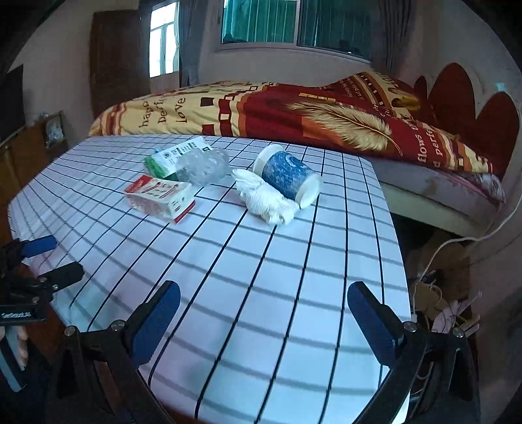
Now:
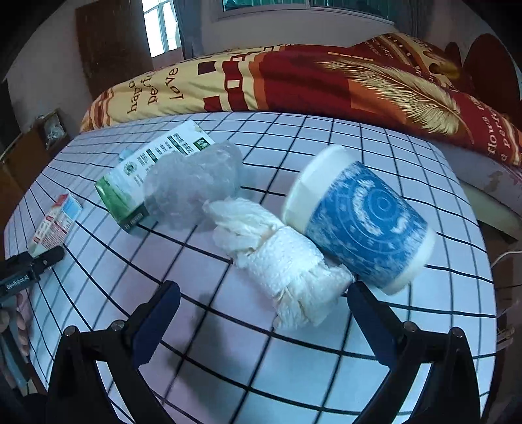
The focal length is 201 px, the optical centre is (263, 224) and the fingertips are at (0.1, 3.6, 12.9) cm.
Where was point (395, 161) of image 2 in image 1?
[323, 166]
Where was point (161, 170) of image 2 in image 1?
[188, 158]
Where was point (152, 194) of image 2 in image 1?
[181, 168]
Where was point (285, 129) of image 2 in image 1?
[256, 149]
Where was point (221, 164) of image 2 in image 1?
[220, 158]
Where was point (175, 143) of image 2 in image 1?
[192, 147]
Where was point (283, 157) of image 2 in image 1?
[251, 162]
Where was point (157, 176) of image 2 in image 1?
[185, 161]
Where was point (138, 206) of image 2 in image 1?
[171, 174]
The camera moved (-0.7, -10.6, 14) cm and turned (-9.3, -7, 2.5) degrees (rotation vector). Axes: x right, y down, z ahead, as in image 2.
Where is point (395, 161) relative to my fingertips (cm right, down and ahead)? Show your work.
Match in image 1: (323, 166)
Lens distortion: too large to triangulate
Estimated depth ≈ 20.7 cm
Right of the camera ≈ 16.9 cm
Down from the camera ≈ -8.0 cm
From the fingertips = (right, down, depth) - fingertips = (16.9, -8.0, 20.7) - (0.1, 3.6, 12.9) = (16.8, -11.6, 7.8) cm
Between the fingers? no
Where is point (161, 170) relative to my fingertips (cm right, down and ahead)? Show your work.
Match in image 1: (188, 158)
Lens distortion: large, but it has little effect on this depth
Without the rotation = (188, 158) rotated by (9.3, 7, -2.5) degrees = (207, 126)
Shift in x = 207 - 161 = 46 px
Pixels from centre = 207 - 263 = -56 px
Depth = (focal length * move right - pixels from centre * move ahead) / shift = (201 * (-0.7) - (-56) * 14) / 46 = (-140.7 - (-784)) / 46 = 643.3 / 46 = 14.0 cm
Right of the camera ≈ -8.0 cm
Down from the camera ≈ -4.3 cm
From the fingertips = (right, down, depth) - fingertips = (-8.0, -4.3, 14.0) - (0.1, 3.6, 12.9) = (-8.1, -7.9, 1.1) cm
Between the fingers? no
